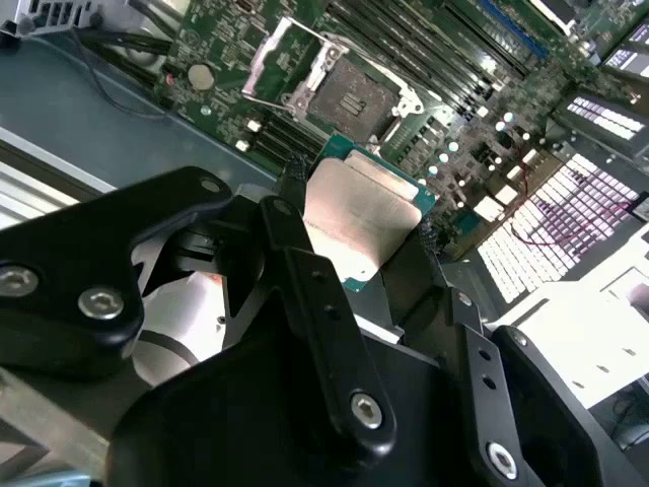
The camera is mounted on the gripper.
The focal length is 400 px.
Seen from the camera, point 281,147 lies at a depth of 35.2 cm.
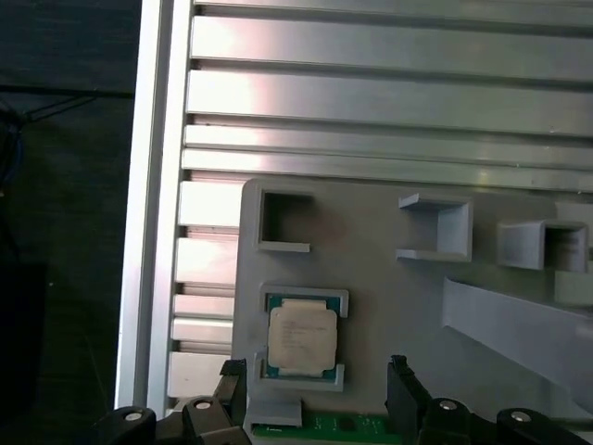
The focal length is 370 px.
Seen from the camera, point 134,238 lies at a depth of 25.8 cm.
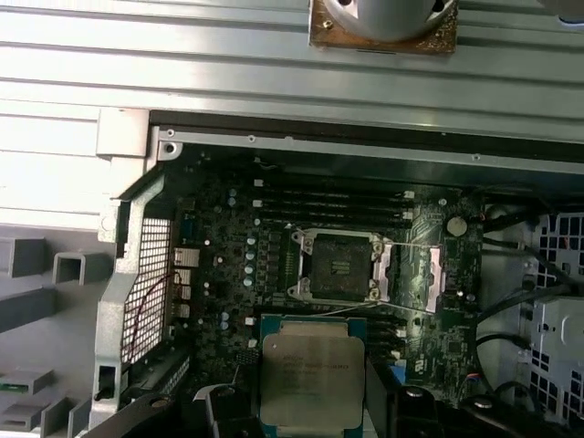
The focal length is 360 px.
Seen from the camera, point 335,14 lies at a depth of 37.6 cm.
